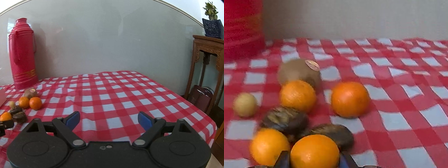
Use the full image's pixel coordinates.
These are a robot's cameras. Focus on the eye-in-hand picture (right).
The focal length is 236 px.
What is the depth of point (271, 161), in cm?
17.4
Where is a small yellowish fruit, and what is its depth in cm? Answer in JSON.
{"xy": [245, 104], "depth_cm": 24.2}
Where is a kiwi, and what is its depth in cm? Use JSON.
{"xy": [299, 71], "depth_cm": 27.8}
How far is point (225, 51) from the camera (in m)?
0.38
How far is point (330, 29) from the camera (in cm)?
53.9
